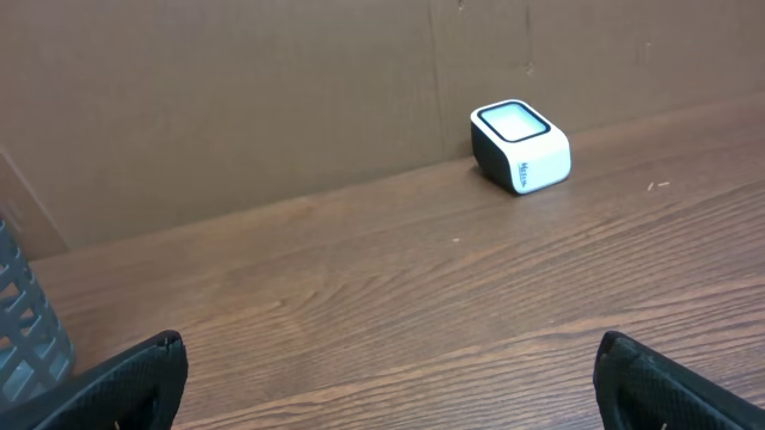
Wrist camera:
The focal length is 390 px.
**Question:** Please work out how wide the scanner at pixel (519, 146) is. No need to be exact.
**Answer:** 117 millimeters

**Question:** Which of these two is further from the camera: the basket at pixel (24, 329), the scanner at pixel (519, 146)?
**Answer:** The scanner

